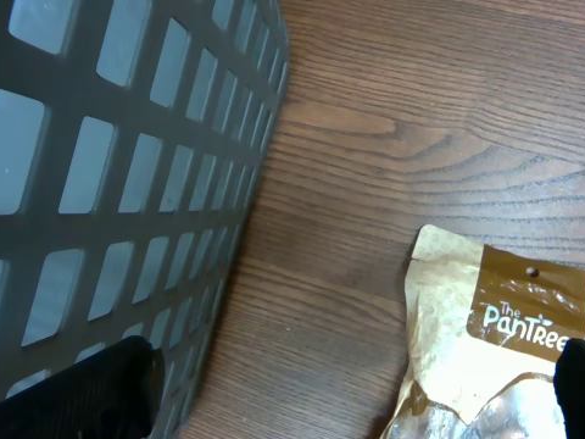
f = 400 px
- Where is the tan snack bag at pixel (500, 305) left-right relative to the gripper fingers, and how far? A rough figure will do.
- right 4 in
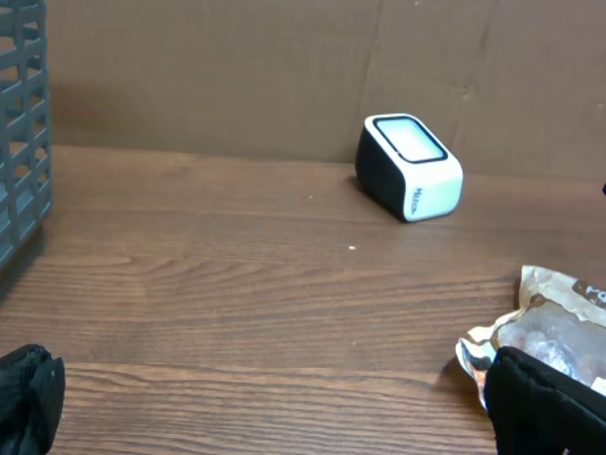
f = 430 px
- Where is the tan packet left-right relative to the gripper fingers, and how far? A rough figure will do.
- right 10 in
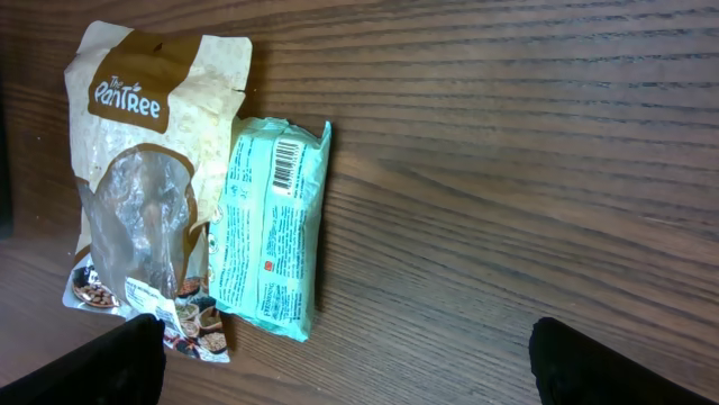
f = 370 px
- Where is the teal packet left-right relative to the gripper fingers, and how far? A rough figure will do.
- left 2 in
